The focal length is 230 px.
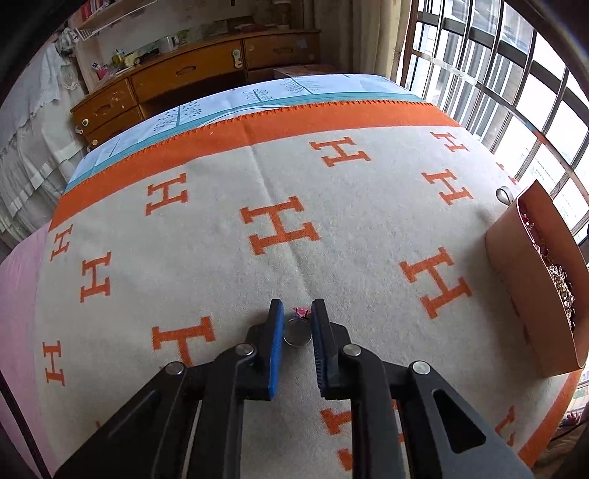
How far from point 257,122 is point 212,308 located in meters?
0.217

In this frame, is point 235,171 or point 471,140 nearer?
point 235,171

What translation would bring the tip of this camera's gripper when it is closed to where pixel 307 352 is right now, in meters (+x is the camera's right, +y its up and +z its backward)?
(0.008, -0.022, 0.014)

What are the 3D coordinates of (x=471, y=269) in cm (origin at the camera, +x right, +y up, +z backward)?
(13.9, -1.5, -13.5)

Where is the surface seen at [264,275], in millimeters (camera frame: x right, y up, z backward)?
(-18, -16, -141)

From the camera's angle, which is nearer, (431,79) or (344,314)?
(344,314)

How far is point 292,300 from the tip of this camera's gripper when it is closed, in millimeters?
5

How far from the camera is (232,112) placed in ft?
0.865

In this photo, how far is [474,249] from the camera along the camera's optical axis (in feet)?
0.472

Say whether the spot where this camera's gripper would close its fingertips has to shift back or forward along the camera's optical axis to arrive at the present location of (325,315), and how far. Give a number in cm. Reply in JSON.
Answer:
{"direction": "back", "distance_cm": 2.8}

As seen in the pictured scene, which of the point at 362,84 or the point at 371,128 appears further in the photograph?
the point at 362,84

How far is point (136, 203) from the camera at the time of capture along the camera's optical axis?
18.2cm

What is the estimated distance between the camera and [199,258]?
149 millimetres

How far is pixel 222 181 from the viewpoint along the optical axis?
18.7 cm

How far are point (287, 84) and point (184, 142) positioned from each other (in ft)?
0.709

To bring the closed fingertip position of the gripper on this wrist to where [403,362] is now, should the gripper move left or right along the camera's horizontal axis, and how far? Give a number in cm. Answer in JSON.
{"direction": "right", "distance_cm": 6.5}

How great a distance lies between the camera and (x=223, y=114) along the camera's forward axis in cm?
26.3

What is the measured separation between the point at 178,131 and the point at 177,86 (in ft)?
2.479

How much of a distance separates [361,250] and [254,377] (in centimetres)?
10.9

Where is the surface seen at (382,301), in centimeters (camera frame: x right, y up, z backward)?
(5.5, -3.1, -12.9)

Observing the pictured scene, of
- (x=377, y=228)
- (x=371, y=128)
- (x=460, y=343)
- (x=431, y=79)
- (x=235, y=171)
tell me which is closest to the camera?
(x=460, y=343)

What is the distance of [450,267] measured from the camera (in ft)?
0.452

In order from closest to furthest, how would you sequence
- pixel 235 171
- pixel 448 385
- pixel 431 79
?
pixel 448 385 → pixel 235 171 → pixel 431 79

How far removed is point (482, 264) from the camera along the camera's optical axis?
0.137m

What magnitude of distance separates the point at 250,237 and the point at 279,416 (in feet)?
0.383

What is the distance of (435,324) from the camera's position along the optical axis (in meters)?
0.119

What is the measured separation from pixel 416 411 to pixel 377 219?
135 mm
